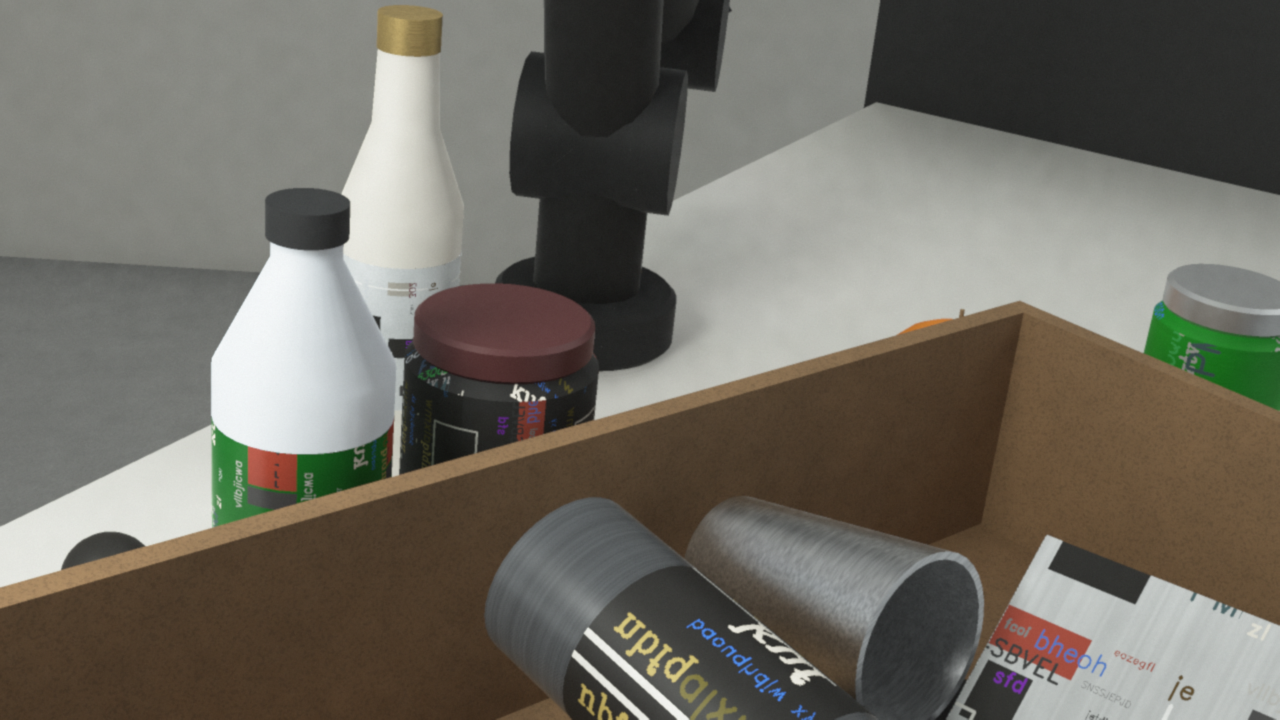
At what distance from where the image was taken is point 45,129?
303.4cm

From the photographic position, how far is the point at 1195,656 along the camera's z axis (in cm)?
59.3

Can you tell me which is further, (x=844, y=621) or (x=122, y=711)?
(x=844, y=621)

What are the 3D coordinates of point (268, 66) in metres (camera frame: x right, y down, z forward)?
(-0.655, -0.517, 3.018)

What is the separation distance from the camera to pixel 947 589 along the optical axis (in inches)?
25.19

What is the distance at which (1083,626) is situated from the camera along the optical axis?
62.2 centimetres

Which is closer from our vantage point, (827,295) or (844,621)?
(844,621)

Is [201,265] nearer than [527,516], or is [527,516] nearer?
[527,516]

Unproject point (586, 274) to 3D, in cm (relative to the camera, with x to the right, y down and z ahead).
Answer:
(-3.1, -5.0, 100.4)

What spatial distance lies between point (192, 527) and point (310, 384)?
0.227 meters

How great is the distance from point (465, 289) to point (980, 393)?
0.266 m

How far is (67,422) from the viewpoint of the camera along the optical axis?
2.555 meters

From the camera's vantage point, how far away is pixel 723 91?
10.166 feet

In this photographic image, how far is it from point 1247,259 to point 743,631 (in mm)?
945

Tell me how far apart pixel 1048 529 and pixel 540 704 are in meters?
0.289

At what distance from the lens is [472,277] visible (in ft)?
10.527

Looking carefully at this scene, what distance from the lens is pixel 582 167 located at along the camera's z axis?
970 millimetres

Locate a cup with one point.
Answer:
[844, 597]
